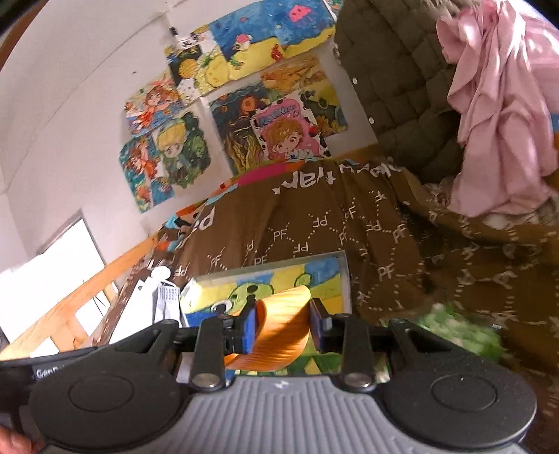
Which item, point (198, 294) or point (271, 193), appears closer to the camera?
point (198, 294)

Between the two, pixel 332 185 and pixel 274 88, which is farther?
pixel 274 88

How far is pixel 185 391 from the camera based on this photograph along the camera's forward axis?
0.166 feet

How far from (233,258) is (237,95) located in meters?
0.762

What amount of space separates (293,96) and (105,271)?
953 millimetres

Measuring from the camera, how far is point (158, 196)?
115.7 centimetres

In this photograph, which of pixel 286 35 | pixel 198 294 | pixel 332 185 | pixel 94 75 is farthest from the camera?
pixel 94 75

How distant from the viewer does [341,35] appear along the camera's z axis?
0.590m

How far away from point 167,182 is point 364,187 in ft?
3.109

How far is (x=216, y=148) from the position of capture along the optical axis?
1049 mm

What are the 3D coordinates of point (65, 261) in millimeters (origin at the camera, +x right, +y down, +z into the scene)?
(-1664, 149, 1460)

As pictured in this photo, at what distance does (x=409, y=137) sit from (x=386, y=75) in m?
0.186

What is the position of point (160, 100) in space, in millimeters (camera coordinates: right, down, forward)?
(-576, -666, 986)

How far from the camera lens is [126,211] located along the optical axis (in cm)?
120.9

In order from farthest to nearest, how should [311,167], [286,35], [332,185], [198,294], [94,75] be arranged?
[94,75] > [286,35] > [311,167] > [332,185] > [198,294]

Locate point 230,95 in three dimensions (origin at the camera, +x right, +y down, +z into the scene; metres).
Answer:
(-0.222, -0.623, 0.960)

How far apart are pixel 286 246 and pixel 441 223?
31.9 cm

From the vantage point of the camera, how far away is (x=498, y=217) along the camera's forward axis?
29.0 cm

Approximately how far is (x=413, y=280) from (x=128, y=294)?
0.692 m

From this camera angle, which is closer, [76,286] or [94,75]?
[94,75]

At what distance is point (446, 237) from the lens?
1.231 ft

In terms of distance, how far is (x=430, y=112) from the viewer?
1.600 ft

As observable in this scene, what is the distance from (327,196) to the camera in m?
0.590
